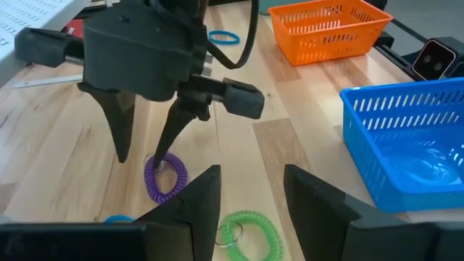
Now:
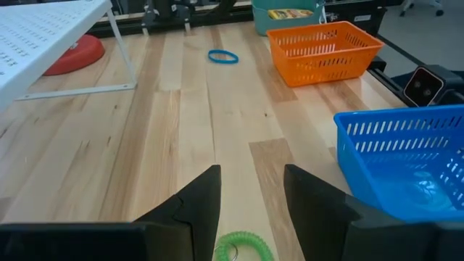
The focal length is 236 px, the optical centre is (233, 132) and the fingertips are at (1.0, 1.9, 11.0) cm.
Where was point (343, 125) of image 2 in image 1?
[349, 101]
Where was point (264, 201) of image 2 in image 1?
[269, 181]
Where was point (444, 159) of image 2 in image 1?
[454, 135]
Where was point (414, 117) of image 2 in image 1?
[423, 91]
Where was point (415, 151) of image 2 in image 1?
[423, 128]
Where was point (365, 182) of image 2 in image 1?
[372, 159]
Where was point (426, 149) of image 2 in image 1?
[435, 125]
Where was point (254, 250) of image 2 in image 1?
[259, 228]
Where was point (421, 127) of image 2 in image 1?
[431, 103]
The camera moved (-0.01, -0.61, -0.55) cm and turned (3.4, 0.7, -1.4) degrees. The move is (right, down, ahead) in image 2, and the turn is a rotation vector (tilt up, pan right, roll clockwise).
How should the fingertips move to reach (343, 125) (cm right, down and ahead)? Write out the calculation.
In image 1: (349, 101)
Lens distortion: small
Without the rotation = (349, 101) rotated by (-3.4, -0.7, 1.4) degrees = (345, 118)
Parallax in y = 118 - 125 = -7 px, too small to triangulate
Depth: about 23.5 cm
Right of the camera = (x - centre x) * depth / focal length = (343 - 233) * 23.5 / 236 = 11.0 cm
Down from the camera = (y - centre y) * depth / focal length = (125 - 132) * 23.5 / 236 = -0.7 cm
From the fingertips = (right, down, depth) - fingertips = (11.0, -0.7, 23.5) - (1.0, 1.9, 11.0) = (10.0, -2.6, 12.5) cm
Is that point where the fingertips would close? no
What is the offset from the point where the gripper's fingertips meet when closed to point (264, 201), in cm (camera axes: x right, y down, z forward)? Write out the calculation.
In image 1: (269, 181)
Lens distortion: small
Without the rotation = (269, 181) rotated by (-3.4, -0.7, 1.4) degrees = (265, 197)
Parallax in y = 197 - 201 = -4 px, too small to triangulate
Depth: about 23.1 cm
Right of the camera = (x - centre x) * depth / focal length = (264 - 233) * 23.1 / 236 = 3.0 cm
Down from the camera = (y - centre y) * depth / focal length = (201 - 132) * 23.1 / 236 = 6.8 cm
From the fingertips = (right, down, depth) - fingertips = (3.0, 6.8, 23.1) - (1.0, 1.9, 11.0) = (2.0, 4.9, 12.1) cm
Is that point where the fingertips would close? no
